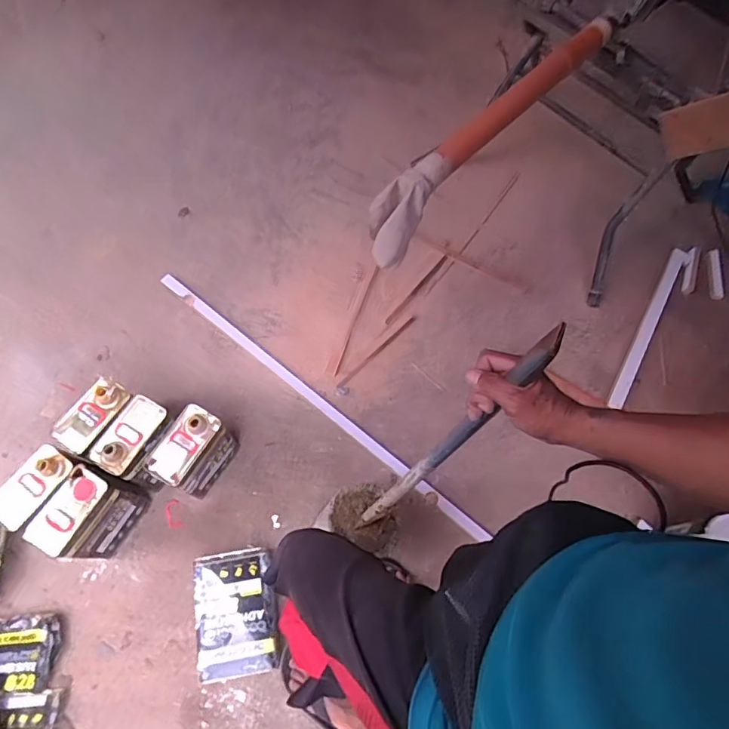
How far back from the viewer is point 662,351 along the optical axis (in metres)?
1.599

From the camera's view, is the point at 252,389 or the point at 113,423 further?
the point at 252,389

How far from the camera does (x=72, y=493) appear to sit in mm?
1058

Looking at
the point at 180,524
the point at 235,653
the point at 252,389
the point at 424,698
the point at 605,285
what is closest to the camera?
the point at 424,698

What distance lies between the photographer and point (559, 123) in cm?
158.1

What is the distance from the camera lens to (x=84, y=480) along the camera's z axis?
106.6cm

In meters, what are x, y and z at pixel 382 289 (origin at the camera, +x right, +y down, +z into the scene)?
(0.054, -0.227, 1.558)

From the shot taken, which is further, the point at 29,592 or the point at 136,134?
the point at 136,134

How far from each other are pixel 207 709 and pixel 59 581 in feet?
1.484

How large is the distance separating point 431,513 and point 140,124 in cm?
152.6

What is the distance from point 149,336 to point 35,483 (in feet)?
1.750

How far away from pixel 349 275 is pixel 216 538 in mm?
834

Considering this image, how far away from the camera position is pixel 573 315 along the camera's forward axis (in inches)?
62.95

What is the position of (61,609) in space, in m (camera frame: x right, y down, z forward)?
(-0.700, 0.566, 1.188)

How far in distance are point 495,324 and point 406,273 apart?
0.315 m

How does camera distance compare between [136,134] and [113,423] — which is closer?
[113,423]

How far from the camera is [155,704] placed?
3.699 ft

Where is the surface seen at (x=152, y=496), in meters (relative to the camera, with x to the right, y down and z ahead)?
(-0.522, 0.327, 1.270)

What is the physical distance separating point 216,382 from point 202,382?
1.49 inches

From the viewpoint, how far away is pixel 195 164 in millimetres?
1649

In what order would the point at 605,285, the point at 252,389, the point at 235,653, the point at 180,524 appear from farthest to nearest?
the point at 605,285, the point at 252,389, the point at 180,524, the point at 235,653

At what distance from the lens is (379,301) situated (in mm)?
1550

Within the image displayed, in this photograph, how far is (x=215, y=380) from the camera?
4.709 feet
